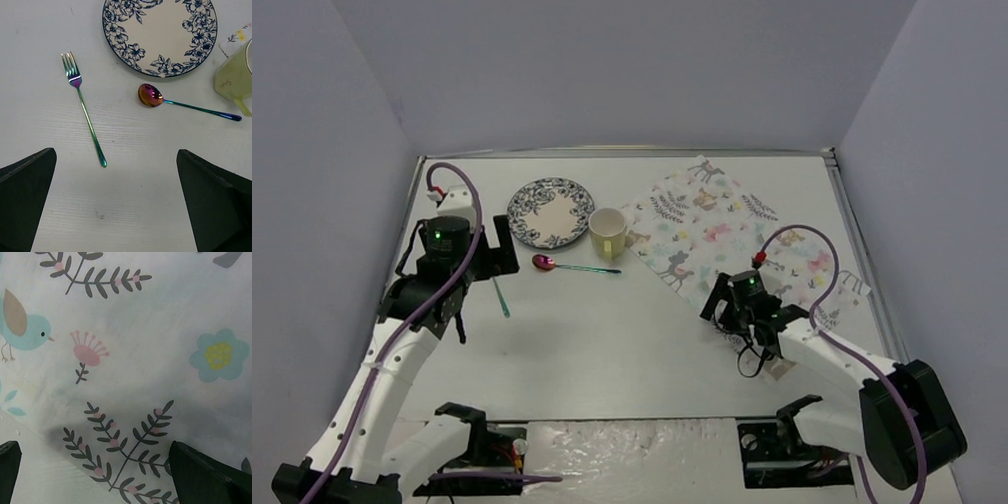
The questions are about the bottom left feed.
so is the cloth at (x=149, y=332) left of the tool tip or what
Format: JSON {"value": false}
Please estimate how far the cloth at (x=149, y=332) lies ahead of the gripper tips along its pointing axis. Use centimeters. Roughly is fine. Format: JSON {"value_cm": 4}
